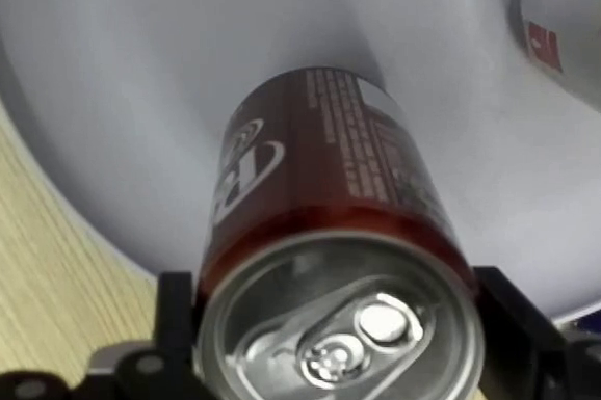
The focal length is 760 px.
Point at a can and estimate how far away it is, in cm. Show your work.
Position in the image: (342, 334)
Opposite edges: (203, 263), (467, 263)
Size in the image = 467 - 203 = 264 px
Actual size ≈ 5.0 cm
Depth = focal length × actual size / size in the image = 760 × 5.0 / 264 = 14.4 cm
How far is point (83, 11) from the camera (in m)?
0.243
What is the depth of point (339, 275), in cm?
14.1
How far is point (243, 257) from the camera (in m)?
0.144
